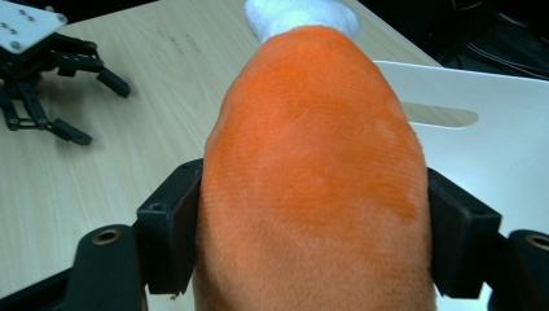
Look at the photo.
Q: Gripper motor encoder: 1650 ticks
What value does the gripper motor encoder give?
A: The gripper motor encoder reads 1650 ticks.
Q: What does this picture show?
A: A black gripper holds a soft orange and white plush shaped like a drumstick above a table, with a white container to the right and another black gripper at the upper left.
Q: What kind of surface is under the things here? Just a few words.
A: A light wood-grain tabletop
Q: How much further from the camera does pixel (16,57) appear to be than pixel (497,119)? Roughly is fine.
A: 4 centimeters
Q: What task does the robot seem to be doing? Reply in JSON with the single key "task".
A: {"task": "picking up or moving a plush toy"}
